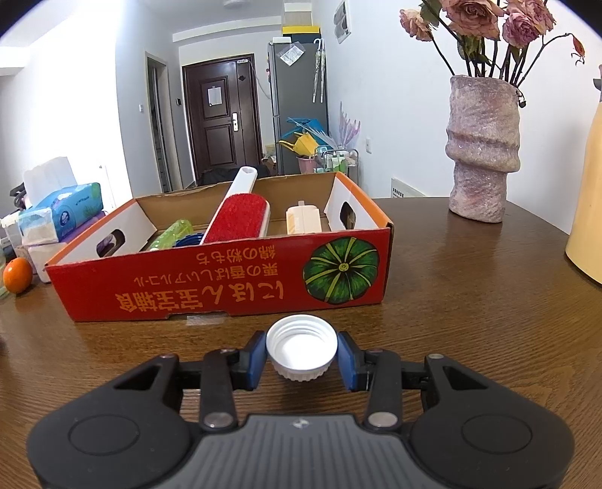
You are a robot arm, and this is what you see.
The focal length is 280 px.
In the real scene, the spot at pixel (x=259, y=109) and the spot at pixel (x=192, y=161) are separated by 1.38 m, point to point.
Between the spot at pixel (x=88, y=202) and the spot at pixel (x=209, y=104), the one that comes first in depth is the spot at pixel (x=88, y=202).
In terms of distance to the camera, between the spot at pixel (x=259, y=109) and the spot at pixel (x=295, y=185) the larger belongs to the spot at pixel (x=259, y=109).
Comparing the spot at pixel (x=192, y=161) and the spot at pixel (x=315, y=120), the smaller distance from the camera belongs to the spot at pixel (x=315, y=120).
The distance from the camera to the spot at pixel (x=205, y=94) is 3.61 m.
The estimated distance from the spot at pixel (x=209, y=104) to the spot at pixel (x=295, y=185) is 4.43 m.
